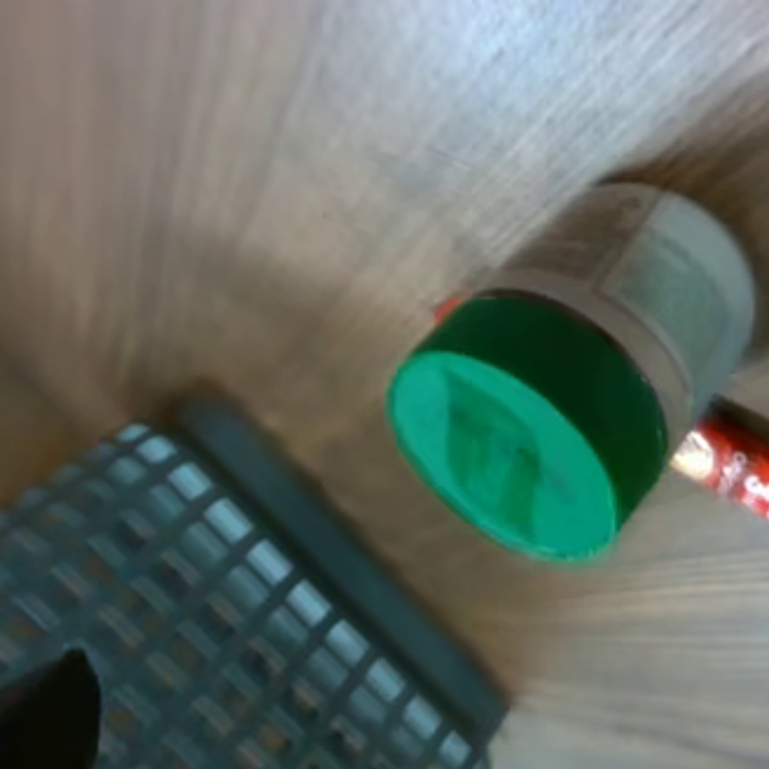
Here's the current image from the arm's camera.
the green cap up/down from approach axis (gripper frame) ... Up 0.5cm
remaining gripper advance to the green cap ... 7.4cm
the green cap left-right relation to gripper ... Right
